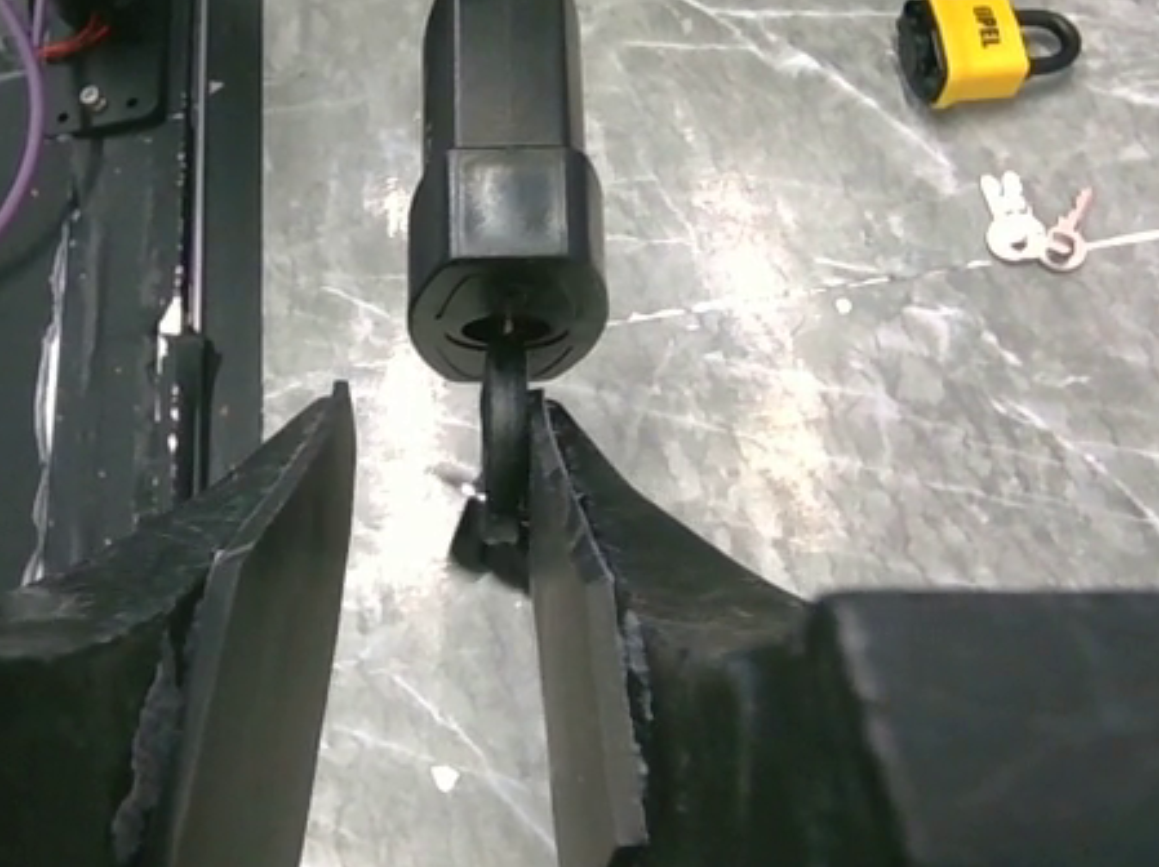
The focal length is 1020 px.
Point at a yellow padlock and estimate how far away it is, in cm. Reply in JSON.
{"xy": [964, 52], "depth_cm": 41.6}
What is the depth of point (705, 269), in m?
0.435
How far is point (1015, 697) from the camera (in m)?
0.031
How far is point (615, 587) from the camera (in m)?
0.080
